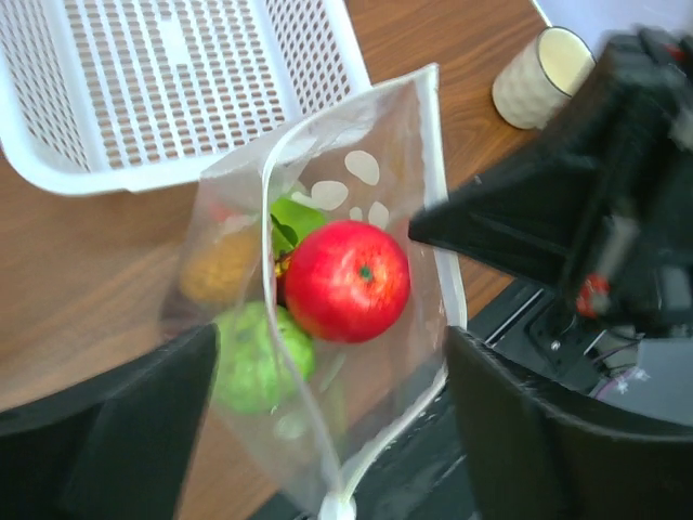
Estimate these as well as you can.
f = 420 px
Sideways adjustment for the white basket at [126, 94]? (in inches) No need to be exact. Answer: left: 8
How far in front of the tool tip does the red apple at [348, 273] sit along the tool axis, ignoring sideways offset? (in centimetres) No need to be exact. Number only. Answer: 7
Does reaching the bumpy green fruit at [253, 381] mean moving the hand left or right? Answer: left
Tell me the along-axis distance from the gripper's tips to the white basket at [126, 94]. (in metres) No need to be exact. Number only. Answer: 0.29
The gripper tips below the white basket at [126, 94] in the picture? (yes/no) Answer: yes
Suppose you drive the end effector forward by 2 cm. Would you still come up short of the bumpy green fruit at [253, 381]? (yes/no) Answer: yes
